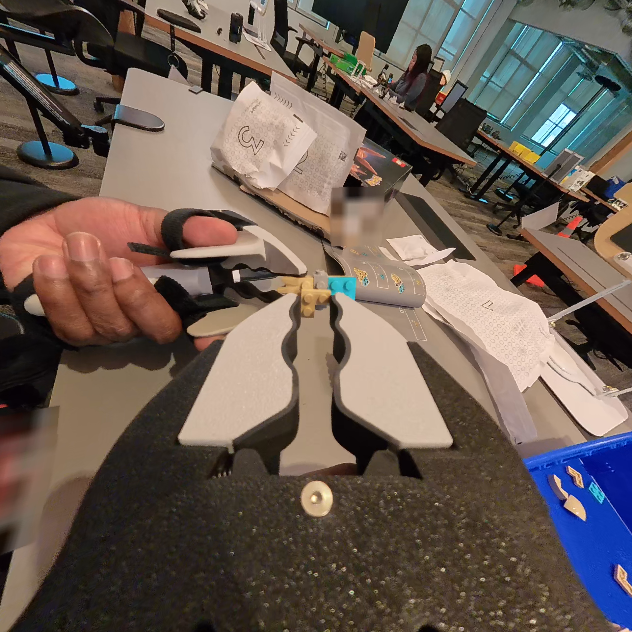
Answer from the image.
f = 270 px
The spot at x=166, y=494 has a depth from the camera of 2.1 in.
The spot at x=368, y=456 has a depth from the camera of 2.8 in.
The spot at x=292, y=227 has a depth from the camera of 16.4 in.
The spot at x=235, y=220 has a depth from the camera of 7.0 in.
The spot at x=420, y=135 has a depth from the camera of 88.7 in.
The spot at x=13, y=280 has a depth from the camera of 6.0 in.
